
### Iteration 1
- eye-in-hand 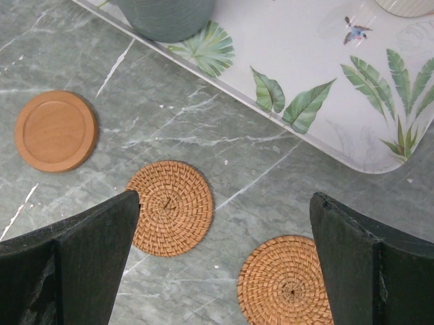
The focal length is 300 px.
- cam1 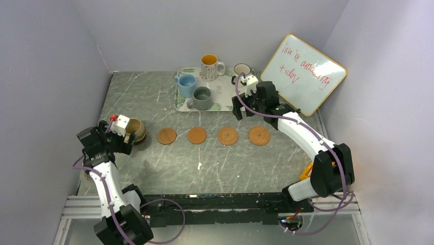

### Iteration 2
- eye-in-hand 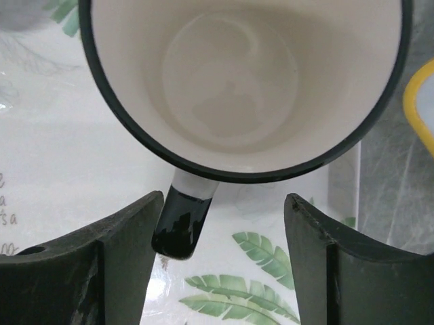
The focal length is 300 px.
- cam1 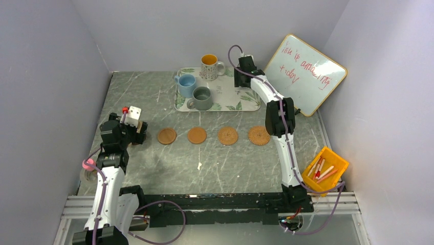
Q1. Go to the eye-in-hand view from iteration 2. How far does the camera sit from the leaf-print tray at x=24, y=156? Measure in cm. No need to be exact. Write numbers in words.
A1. Seventeen centimetres

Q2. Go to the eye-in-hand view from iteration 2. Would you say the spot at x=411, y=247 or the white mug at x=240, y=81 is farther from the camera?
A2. The spot at x=411, y=247

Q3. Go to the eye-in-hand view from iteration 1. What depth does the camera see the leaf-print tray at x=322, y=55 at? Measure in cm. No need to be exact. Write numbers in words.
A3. Thirty centimetres

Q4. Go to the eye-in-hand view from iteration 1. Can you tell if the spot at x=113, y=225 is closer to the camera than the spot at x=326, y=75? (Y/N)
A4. Y

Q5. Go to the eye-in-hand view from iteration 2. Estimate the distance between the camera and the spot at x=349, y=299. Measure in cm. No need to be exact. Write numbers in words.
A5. Six centimetres

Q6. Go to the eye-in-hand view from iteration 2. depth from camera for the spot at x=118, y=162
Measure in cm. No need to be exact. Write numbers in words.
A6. Seventeen centimetres

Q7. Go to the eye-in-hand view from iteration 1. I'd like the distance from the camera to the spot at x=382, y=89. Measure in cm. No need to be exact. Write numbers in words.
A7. Thirty centimetres

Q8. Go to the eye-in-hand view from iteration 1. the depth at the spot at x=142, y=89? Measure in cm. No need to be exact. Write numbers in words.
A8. Thirty-three centimetres

